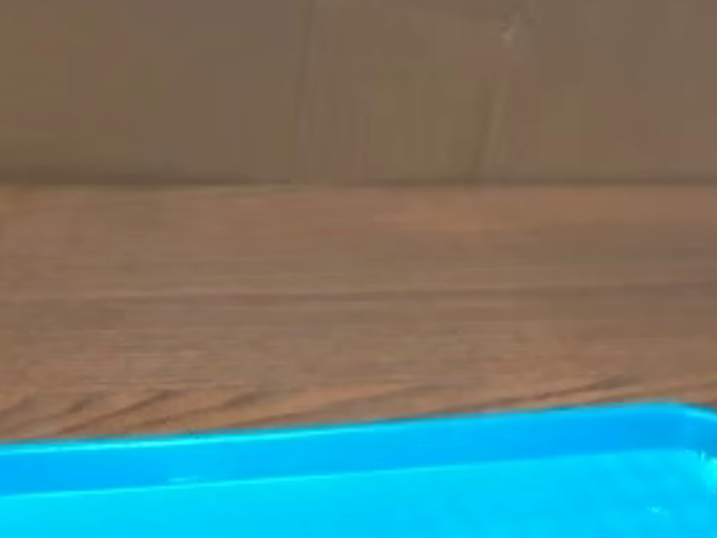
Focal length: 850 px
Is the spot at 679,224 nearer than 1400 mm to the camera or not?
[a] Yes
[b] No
[a]
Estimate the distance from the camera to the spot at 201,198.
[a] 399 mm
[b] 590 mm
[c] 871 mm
[b]
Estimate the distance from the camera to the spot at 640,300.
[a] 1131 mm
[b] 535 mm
[b]
